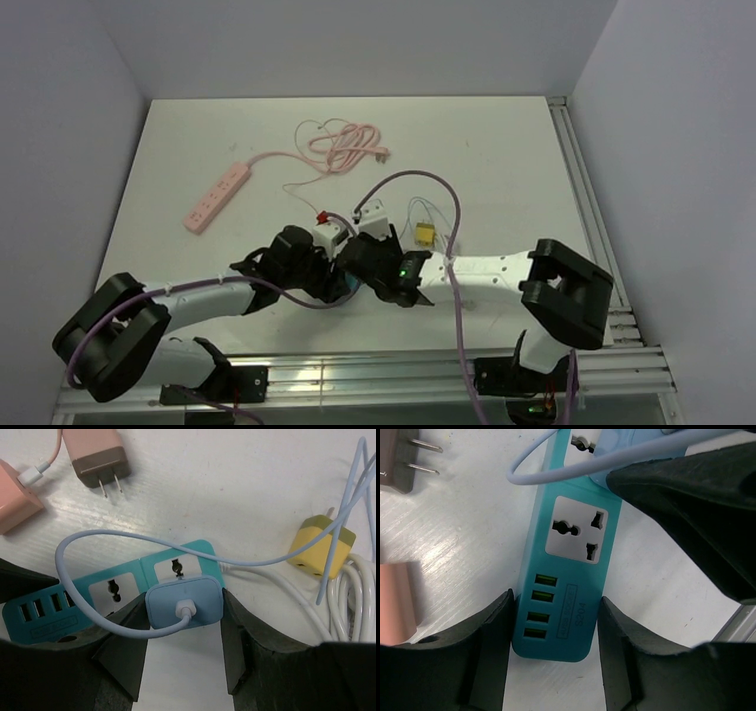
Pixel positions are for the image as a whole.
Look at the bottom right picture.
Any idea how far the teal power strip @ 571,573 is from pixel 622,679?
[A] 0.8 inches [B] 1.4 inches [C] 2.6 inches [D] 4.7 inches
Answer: [C] 2.6 inches
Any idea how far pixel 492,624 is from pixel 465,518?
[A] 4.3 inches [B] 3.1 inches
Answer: [B] 3.1 inches
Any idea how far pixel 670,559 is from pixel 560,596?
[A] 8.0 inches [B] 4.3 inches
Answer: [B] 4.3 inches
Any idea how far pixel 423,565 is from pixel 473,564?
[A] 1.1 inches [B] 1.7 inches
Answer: [A] 1.1 inches
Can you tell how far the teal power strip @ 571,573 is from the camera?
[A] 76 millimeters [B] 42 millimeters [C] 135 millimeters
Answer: [C] 135 millimeters
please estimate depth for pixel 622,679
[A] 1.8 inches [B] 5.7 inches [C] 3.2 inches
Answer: [C] 3.2 inches
